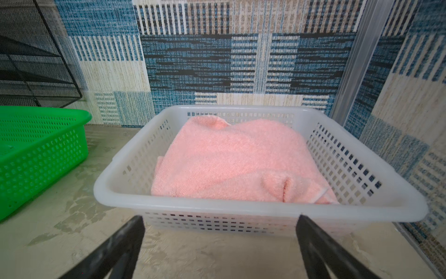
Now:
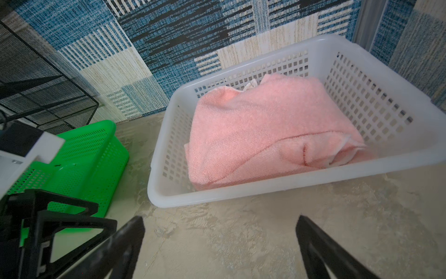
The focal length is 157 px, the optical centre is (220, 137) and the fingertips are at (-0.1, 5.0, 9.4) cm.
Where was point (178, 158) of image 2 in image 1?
[146, 166]
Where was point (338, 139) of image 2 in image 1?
[316, 187]
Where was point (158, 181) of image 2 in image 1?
[113, 176]
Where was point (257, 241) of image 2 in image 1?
out of view
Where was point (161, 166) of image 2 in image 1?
[125, 163]
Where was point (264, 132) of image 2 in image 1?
[249, 158]
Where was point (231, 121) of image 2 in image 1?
[218, 139]
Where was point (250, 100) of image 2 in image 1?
[240, 129]
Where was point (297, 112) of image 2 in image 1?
[282, 151]
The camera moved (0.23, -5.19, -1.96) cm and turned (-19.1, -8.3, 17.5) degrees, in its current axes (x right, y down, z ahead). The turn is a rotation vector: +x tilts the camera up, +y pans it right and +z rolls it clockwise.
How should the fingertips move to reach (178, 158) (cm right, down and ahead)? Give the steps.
In image 1: (146, 166)
Lens distortion: small
Corrected for the turn = (146, 166) rotated by (19.1, 8.3, -17.5) degrees = (177, 130)
Shift in y = 130 − 158 = -28 px
Pixels from centre = 130 − 137 = -7 px
Depth = (focal length × move down − pixels from centre × move ahead) ÷ shift = (157 × (-5.19) − (-7) × (-1.96)) ÷ (-28) = (-814.83 − 13.72) ÷ (-28) = -828.55 ÷ (-28) = 29.6 cm
Right of the camera ≈ -7.9 cm
Down from the camera ≈ 3.6 cm
From the fingertips = (right, down, depth) − fingertips = (-7.9, 3.6, 29.6) − (-0.1, 5.0, 9.4) = (-7.8, -1.4, 20.2) cm
Between the fingers? no
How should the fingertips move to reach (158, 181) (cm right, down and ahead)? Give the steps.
In image 1: (113, 176)
Lens distortion: small
Corrected for the turn = (113, 176) rotated by (19.1, 8.3, -17.5) degrees = (155, 146)
Shift in y = 146 − 181 = -35 px
Pixels from centre = 146 − 137 = 9 px
Depth = (focal length × move down − pixels from centre × move ahead) ÷ shift = (157 × (-5.19) − 9 × (-1.96)) ÷ (-35) = (-814.83 − (-17.64)) ÷ (-35) = -797.19 ÷ (-35) = 22.8 cm
Right of the camera ≈ -9.0 cm
Down from the camera ≈ 6.0 cm
From the fingertips = (right, down, depth) − fingertips = (-9.0, 6.0, 22.8) − (-0.1, 5.0, 9.4) = (-8.9, 1.0, 13.4) cm
Between the fingers? no
